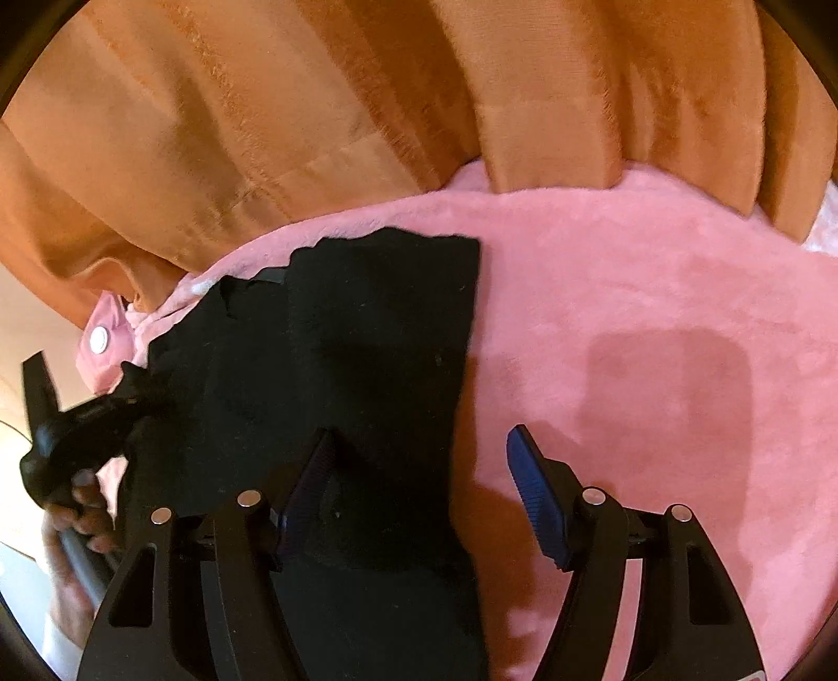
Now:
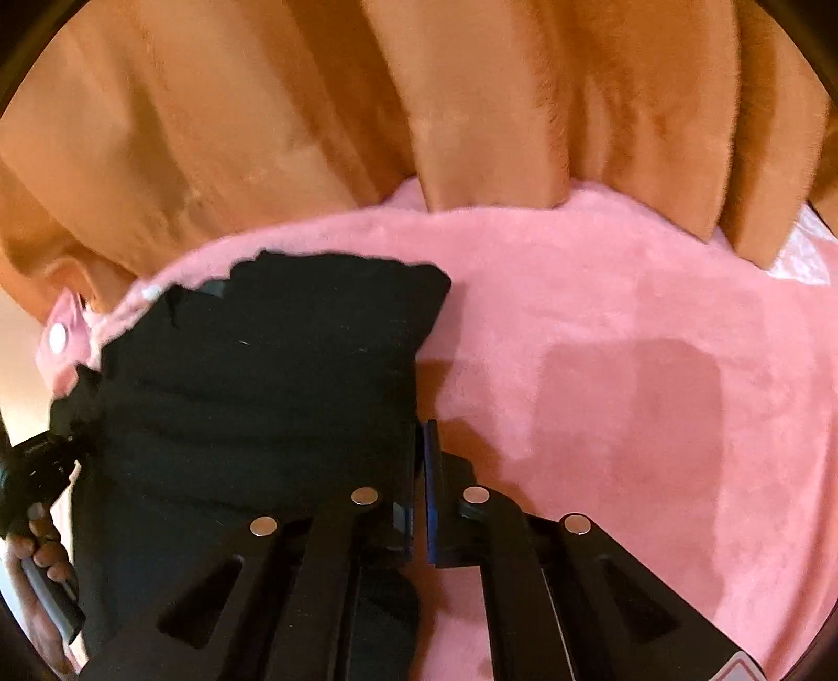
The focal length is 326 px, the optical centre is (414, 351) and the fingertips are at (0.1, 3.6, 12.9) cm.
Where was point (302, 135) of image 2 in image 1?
[364, 123]
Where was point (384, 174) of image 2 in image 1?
[444, 159]
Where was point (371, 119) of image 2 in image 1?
[429, 106]
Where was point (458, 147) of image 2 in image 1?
[524, 131]
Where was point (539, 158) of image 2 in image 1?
[597, 141]
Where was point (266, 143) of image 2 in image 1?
[327, 131]
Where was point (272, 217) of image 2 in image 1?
[334, 204]
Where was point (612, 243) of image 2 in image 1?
[665, 220]
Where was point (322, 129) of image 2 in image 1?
[384, 116]
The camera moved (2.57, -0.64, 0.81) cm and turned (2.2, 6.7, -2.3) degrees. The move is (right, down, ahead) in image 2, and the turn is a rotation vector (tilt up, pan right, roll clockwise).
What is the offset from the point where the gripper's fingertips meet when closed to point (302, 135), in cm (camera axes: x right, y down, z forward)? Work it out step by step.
Match in image 1: (364, 123)
Lens distortion: too large to triangulate
Depth by eye ≈ 16.9 cm
Right of the camera ≈ -7.3 cm
Down from the camera ≈ -14.0 cm
From the fingertips = (right, down, depth) - fingertips = (-7.3, -14.0, 16.9) - (0.1, 3.6, 12.9) = (-7.4, -17.6, 4.0) cm
Would the fingertips close on that exact spot? no
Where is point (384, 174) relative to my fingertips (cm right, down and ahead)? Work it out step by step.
Match in image 1: (444, 159)
Lens distortion: too large to triangulate
Depth by eye ≈ 21.7 cm
Right of the camera ≈ -2.2 cm
Down from the camera ≈ -13.2 cm
From the fingertips = (right, down, depth) - fingertips = (-2.2, -13.2, 21.7) - (0.1, 3.6, 12.9) = (-2.3, -16.8, 8.8) cm
Would the fingertips close on that exact spot? no
